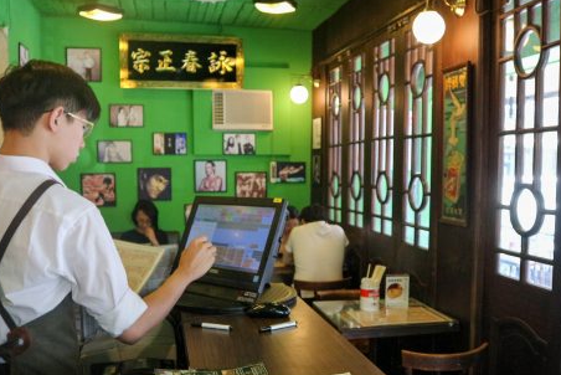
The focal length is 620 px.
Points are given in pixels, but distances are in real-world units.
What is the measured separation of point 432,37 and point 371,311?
4.91 ft

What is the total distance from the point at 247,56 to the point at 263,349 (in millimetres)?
5237

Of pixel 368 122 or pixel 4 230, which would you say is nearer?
pixel 4 230

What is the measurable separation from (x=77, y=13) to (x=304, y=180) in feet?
9.09

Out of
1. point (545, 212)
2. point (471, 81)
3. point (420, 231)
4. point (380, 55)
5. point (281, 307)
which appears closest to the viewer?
point (281, 307)

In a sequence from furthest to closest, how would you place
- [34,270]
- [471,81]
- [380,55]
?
[380,55]
[471,81]
[34,270]

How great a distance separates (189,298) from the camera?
223 centimetres

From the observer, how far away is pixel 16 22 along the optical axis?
522 cm

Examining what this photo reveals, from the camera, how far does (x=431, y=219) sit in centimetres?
369

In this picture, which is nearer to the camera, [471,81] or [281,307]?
[281,307]

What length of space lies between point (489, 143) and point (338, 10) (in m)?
3.08

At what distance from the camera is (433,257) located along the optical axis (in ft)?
11.9

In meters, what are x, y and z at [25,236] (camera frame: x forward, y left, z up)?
(1.42, 0.57, -0.11)

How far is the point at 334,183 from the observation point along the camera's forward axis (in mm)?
5930

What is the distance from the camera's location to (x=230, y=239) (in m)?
2.21

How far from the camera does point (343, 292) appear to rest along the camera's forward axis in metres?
3.82

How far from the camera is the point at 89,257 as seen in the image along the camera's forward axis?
1.43 meters

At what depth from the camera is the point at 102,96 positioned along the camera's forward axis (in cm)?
637

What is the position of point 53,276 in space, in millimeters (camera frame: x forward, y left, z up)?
(1442, 517, -204)

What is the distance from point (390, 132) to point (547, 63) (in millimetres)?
1807

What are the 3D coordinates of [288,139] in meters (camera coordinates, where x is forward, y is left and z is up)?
(6.70, -0.09, 0.51)

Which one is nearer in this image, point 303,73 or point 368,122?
point 368,122

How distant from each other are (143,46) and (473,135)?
4.11 meters
